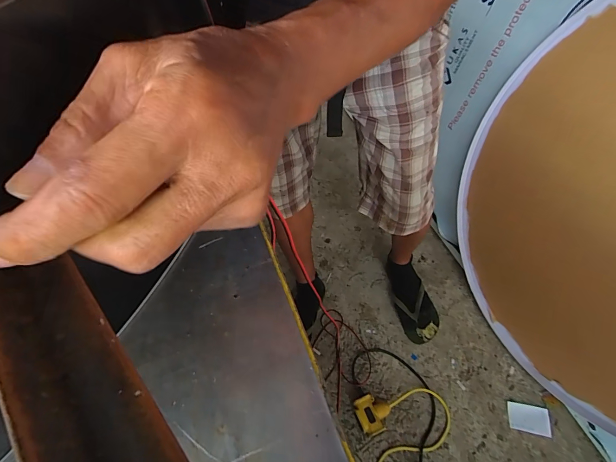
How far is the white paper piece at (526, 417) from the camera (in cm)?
82.2
